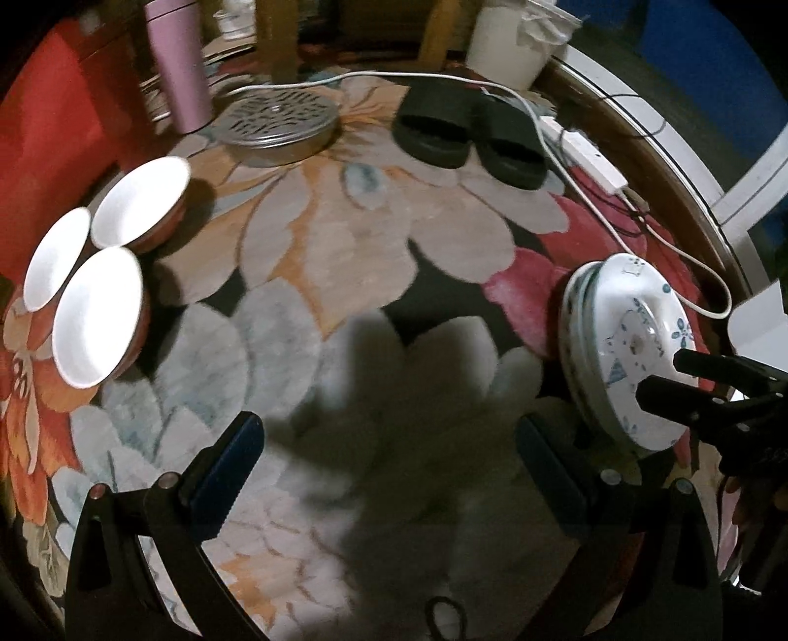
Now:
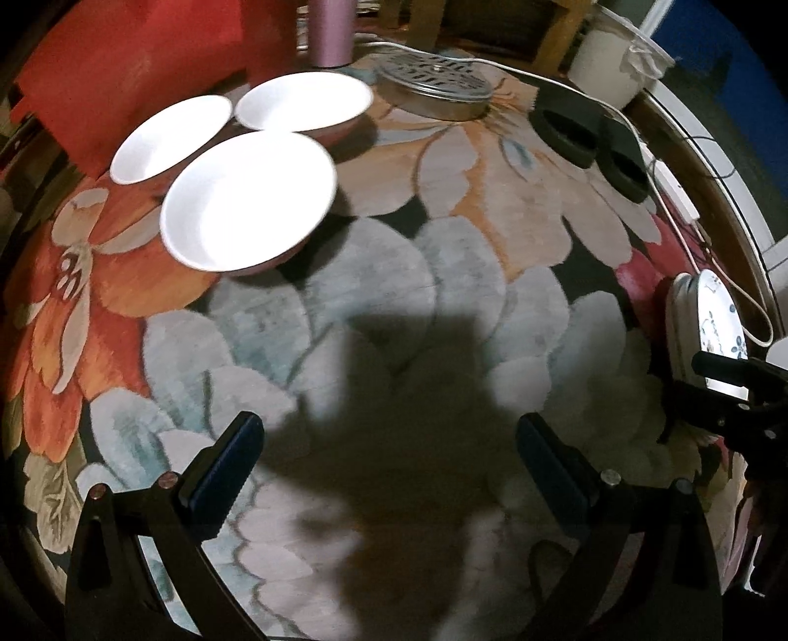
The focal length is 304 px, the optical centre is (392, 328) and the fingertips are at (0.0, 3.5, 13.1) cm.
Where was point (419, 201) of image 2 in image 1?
[240, 273]
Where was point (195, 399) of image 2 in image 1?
[106, 472]
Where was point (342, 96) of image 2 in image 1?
[168, 184]
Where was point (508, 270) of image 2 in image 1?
[324, 326]
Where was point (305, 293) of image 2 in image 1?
[155, 383]
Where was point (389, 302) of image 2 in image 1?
[213, 382]
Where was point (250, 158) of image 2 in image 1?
[94, 281]
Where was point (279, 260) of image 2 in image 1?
[121, 367]
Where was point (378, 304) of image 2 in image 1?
[204, 386]
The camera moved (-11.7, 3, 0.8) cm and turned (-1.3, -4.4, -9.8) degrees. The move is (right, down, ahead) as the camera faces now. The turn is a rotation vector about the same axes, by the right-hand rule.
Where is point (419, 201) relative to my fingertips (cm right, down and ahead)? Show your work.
Match in image 1: (240, 273)
Lens distortion: too large to triangulate
Depth ≈ 22.0 cm
Right of the camera ≈ 2.1 cm
Down from the camera ≈ -9.8 cm
From the fingertips = (right, down, depth) - fingertips = (2.1, -9.8, 22.0) - (0.0, 3.5, 13.1) = (2.1, -13.3, 8.9) cm
Between the fingers? no
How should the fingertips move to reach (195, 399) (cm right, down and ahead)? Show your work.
Match in image 1: (106, 472)
Lens distortion: too large to triangulate
Depth ≈ 15.2 cm
Right of the camera ≈ -11.9 cm
Down from the camera ≈ 4.2 cm
From the fingertips = (right, down, depth) - fingertips = (-11.9, 4.2, 15.2) - (0.0, 3.5, 13.1) = (-11.9, 0.7, 2.1) cm
Between the fingers? no
